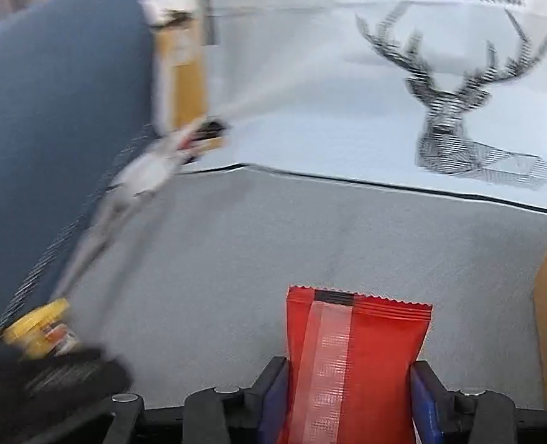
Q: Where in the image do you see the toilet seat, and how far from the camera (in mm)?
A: I don't see the toilet seat anywhere in the frame.
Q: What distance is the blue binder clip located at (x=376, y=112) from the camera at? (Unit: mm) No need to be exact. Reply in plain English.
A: I can't spot any blue binder clip.
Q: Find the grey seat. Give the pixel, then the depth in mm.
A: (x=355, y=243), 313 mm
